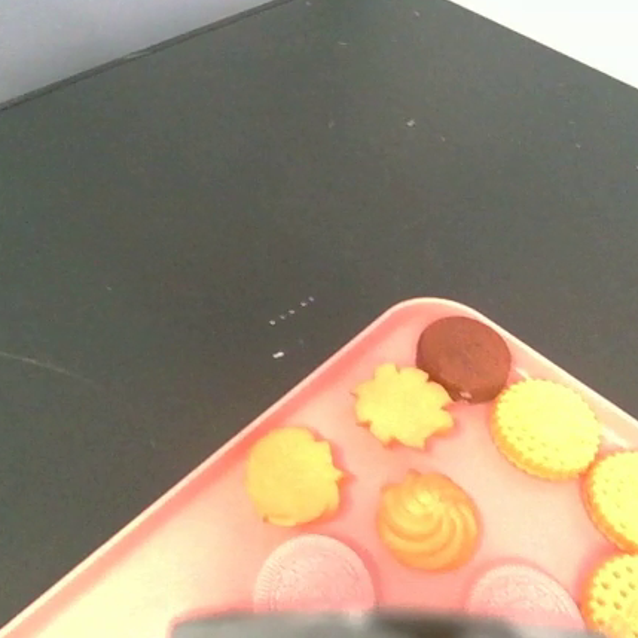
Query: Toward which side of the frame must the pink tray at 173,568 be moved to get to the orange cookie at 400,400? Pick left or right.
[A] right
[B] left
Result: [A]
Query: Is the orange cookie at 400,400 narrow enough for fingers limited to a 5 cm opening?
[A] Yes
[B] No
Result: [A]
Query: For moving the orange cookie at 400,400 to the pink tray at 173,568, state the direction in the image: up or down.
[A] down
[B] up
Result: [A]
